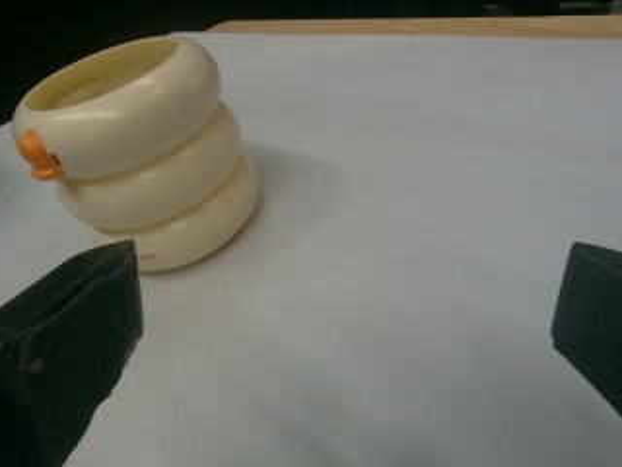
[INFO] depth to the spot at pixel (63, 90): 0.22 m
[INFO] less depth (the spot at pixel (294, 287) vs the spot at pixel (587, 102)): the spot at pixel (294, 287)
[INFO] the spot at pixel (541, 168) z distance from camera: 0.23 m
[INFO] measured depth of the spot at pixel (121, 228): 0.21 m
